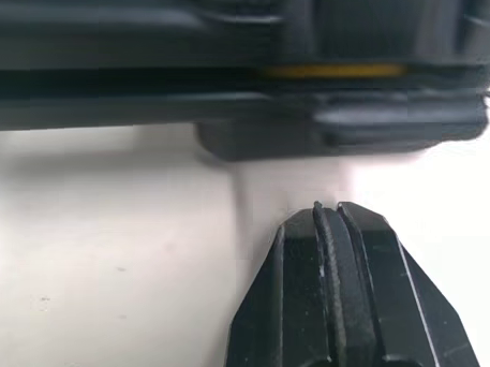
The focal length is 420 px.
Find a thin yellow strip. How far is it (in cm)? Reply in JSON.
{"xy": [330, 70], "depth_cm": 6.9}
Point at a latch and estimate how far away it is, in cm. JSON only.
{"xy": [395, 115], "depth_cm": 7.5}
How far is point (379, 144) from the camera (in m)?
0.08
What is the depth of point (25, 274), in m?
0.09
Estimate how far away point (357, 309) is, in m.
0.06
